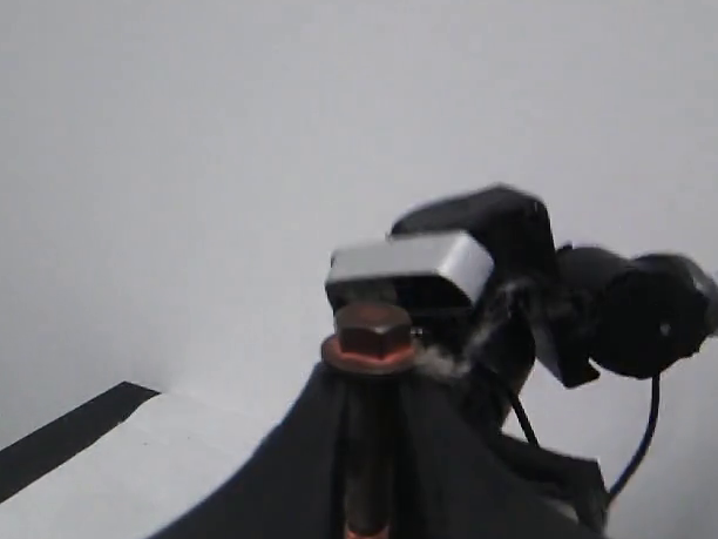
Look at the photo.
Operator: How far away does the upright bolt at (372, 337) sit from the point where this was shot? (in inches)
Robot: Roughly 4.2 inches.
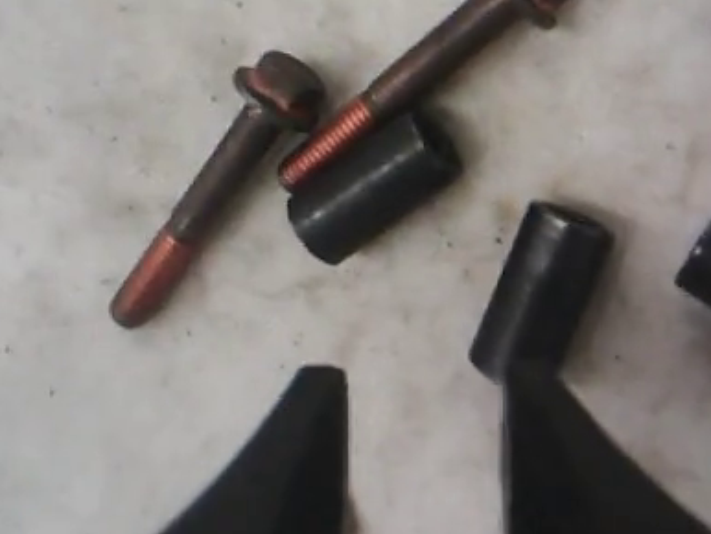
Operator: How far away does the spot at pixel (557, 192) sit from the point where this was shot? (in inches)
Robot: Roughly 7.0 inches.
